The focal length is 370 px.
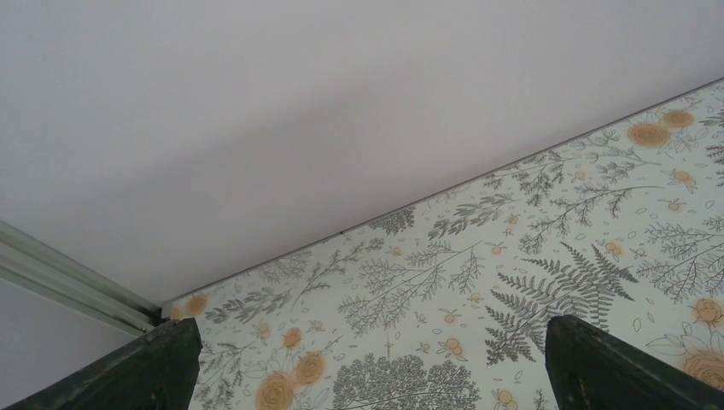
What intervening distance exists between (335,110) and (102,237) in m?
0.277

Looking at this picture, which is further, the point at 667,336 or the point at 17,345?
the point at 17,345

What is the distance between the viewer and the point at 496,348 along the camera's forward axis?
329 millimetres

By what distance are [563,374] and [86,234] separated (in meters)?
0.436

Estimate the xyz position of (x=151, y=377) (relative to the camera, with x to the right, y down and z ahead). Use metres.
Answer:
(-0.044, 0.036, 0.076)

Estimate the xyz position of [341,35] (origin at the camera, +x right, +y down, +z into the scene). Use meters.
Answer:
(-0.017, -0.136, 0.298)

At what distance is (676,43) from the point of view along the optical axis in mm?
393

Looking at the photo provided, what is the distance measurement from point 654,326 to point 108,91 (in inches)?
18.96

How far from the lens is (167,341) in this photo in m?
0.082

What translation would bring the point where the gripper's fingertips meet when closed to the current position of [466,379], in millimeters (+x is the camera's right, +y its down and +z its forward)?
(88, 119, 226)

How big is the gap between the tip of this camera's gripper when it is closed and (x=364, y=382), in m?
0.279

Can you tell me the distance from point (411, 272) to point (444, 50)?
222 millimetres

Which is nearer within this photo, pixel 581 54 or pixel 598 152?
pixel 581 54

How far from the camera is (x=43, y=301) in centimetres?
36.0

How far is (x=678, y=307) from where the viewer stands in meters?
0.310

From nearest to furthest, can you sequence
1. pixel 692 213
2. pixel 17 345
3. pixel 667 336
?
1. pixel 667 336
2. pixel 17 345
3. pixel 692 213

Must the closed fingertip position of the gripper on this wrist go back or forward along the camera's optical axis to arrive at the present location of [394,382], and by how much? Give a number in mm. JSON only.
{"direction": "forward", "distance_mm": 240}

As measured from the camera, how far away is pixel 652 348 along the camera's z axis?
0.298 meters

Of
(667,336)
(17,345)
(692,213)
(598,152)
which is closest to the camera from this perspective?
(667,336)

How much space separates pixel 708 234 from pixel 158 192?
1.714 ft

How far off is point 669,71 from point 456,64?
0.275 meters

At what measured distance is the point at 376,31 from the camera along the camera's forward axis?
30.2 cm

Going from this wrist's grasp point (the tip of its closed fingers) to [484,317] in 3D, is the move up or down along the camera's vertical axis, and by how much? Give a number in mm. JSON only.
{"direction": "down", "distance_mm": 73}

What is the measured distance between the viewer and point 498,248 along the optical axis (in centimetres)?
38.7

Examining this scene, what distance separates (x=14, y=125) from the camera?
280 millimetres

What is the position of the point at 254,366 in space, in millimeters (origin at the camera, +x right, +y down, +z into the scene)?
(-112, 168, 380)

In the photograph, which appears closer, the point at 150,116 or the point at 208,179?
the point at 150,116
